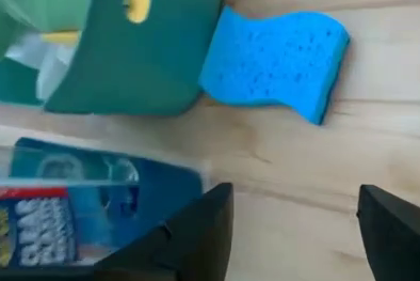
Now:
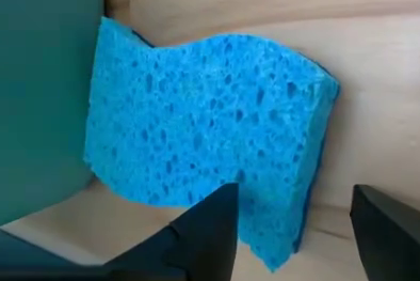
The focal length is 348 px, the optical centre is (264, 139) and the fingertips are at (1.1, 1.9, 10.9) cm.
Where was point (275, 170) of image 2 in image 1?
[317, 71]
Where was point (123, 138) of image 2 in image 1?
[228, 67]
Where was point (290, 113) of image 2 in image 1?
[327, 45]
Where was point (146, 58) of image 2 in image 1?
[249, 24]
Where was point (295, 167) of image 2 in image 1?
[326, 69]
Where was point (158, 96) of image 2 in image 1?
[255, 43]
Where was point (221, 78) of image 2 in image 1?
[292, 32]
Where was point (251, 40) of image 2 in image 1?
[310, 14]
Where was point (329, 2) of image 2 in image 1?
[348, 2]
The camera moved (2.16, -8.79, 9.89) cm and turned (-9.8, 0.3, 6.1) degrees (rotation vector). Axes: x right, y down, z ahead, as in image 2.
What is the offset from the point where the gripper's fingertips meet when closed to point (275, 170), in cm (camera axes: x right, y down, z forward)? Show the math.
Same point in image 1: (317, 71)
Lens distortion: small
Without the rotation = (317, 71) rotated by (9.8, -0.3, -6.1) degrees = (307, 1)
Shift in y = 1 - 170 = -169 px
Pixels from centre = 1 - 139 = -138 px
Depth = (focal length · move down - pixels from centre · move ahead) / shift = (348 · (-8.79) - (-138) · 9.89) / (-169) = (-3058.92 - (-1364.82)) / (-169) = -1694.1 / (-169) = 10.0 cm
Right of the camera = (x - centre x) · depth / focal length = (275 - 264) · 10.0 / 348 = 0.3 cm
Down from the camera = (y - centre y) · depth / focal length = (170 - 139) · 10.0 / 348 = 0.9 cm
Offset = (right, down, depth) - fingertips = (0.3, 0.9, 10.0) - (1.1, 1.9, 10.9) = (-0.8, -1.0, -0.9) cm
Is that point where the fingertips would close? maybe
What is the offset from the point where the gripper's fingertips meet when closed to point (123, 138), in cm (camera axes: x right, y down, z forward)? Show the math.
Same point in image 1: (228, 67)
Lens distortion: small
Without the rotation = (228, 67) rotated by (9.8, -0.3, -6.1) degrees = (213, 7)
Shift in y = 7 - 138 = -131 px
Pixels from centre = 7 - 139 = -132 px
Depth = (focal length · move down - pixels from centre · move ahead) / shift = (348 · (-8.79) - (-132) · 9.89) / (-131) = (-3058.92 - (-1305.48)) / (-131) = -1753.44 / (-131) = 13.4 cm
Right of the camera = (x - centre x) · depth / focal length = (123 - 264) · 13.4 / 348 = -5.4 cm
Down from the camera = (y - centre y) · depth / focal length = (138 - 139) · 13.4 / 348 = 0.0 cm
Offset = (right, down, depth) - fingertips = (-5.4, 0.0, 13.4) - (1.1, 1.9, 10.9) = (-6.5, -1.9, 2.5) cm
Is that point where the fingertips would close? no
